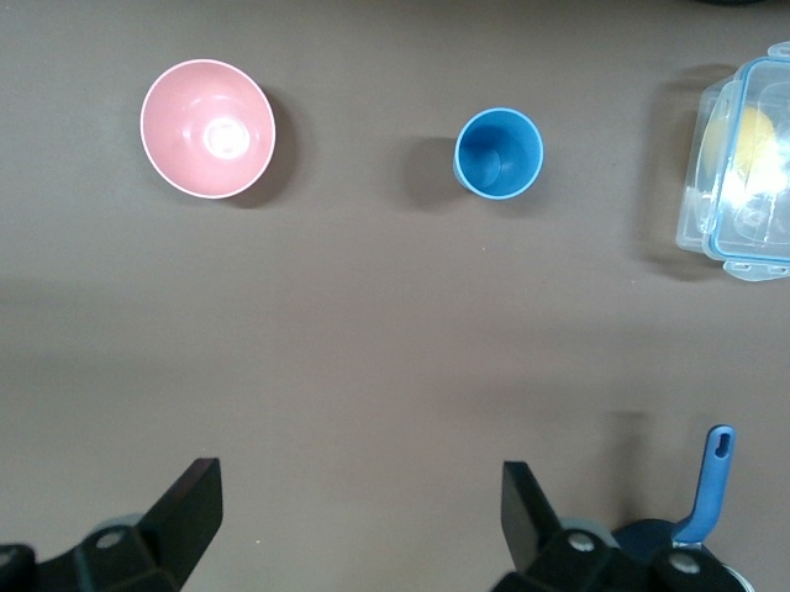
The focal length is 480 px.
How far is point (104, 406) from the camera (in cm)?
58.4
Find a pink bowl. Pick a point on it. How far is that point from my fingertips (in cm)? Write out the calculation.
Where the fingertips would meet: at (366, 471), depth: about 16.4 cm
Pink bowl: at (206, 120), depth: about 51.7 cm
Forward = object depth - fingertip depth = 51.7 - 16.4 = 35.3 cm
Right of the fingertips: about -19.7 cm
Down from the fingertips: about -25.4 cm
Total distance = sqrt(forward^2 + right^2 + down^2) = sqrt(35.3^2 + (-19.7)^2 + (-25.4)^2) = 47.7 cm
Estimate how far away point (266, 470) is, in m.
0.607
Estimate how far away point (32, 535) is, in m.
0.610
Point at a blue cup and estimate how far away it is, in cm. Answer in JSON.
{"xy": [498, 160], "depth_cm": 54.5}
